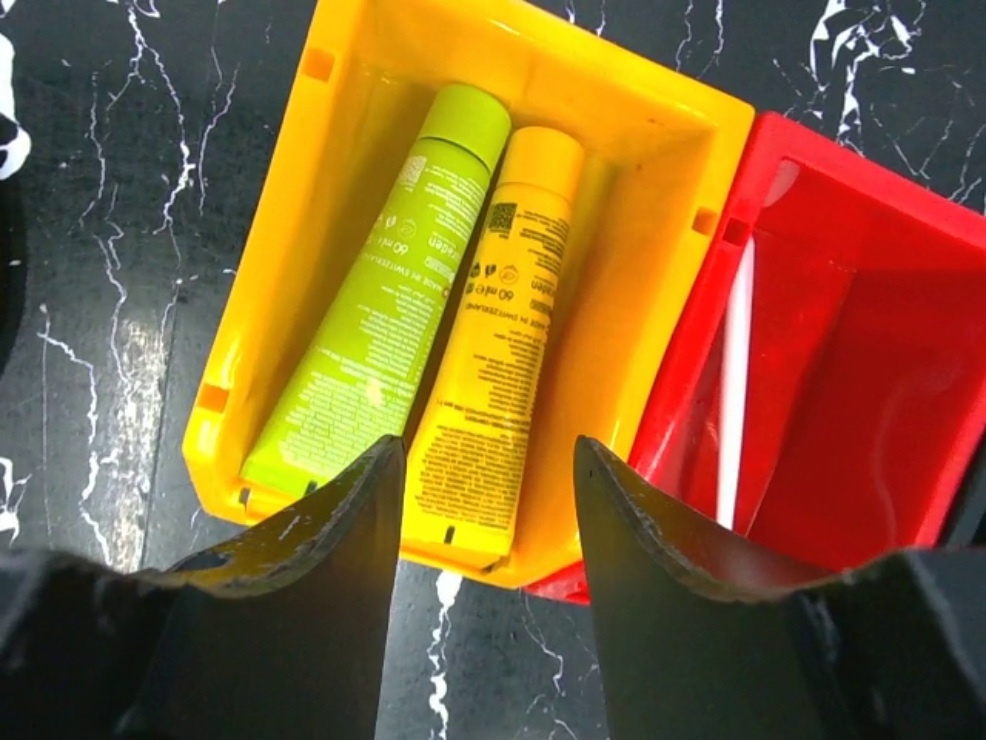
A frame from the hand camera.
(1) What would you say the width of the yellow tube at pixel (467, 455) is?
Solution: Somewhere near 3.3 cm.
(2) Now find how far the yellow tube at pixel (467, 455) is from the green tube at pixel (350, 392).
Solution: About 4.5 cm.
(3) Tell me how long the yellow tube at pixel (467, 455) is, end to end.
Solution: Approximately 15.8 cm.
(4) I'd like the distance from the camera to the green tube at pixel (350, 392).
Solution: About 19.8 cm from the camera.
